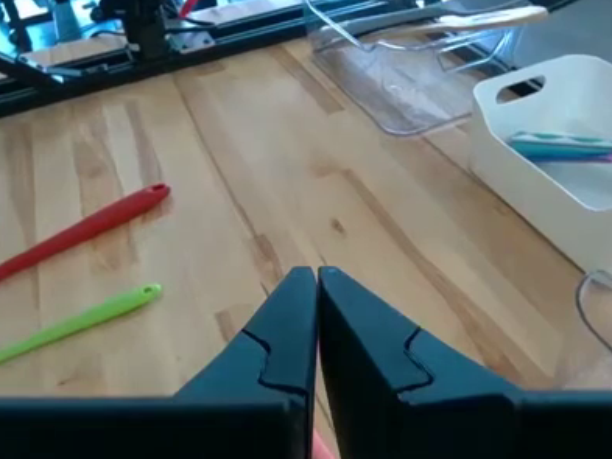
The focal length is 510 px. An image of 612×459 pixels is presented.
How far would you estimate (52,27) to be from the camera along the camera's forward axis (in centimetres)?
243.2

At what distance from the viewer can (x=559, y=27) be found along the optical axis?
8.689ft

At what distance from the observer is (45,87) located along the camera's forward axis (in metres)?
0.631

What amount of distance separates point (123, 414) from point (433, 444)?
34 millimetres

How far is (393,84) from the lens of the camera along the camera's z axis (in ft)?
2.028

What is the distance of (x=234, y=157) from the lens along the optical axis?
1.757 ft

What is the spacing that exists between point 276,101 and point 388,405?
0.574m

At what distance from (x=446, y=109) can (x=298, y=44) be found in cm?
25.6

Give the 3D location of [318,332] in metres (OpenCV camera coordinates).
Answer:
(0.002, 0.017, 0.085)

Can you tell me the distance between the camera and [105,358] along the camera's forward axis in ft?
1.217

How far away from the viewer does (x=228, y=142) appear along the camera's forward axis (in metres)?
0.555

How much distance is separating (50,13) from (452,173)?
2.653m

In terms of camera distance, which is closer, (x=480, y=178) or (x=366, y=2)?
(x=480, y=178)

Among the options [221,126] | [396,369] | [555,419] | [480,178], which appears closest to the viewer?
[555,419]

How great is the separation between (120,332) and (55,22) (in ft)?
8.099

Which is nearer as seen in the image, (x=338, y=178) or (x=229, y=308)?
(x=229, y=308)

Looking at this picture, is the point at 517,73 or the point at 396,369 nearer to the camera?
the point at 396,369

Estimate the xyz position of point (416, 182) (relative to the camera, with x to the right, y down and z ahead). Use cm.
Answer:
(10.4, -4.5, 49.1)

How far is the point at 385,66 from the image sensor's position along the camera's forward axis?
65.4cm

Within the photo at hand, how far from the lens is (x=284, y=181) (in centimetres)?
50.4

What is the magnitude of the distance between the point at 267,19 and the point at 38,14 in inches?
90.31

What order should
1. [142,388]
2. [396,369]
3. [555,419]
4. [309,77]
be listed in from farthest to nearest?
[309,77] > [142,388] > [396,369] > [555,419]

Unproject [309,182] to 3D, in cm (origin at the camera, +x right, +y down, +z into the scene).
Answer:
(0.2, -4.6, 49.9)
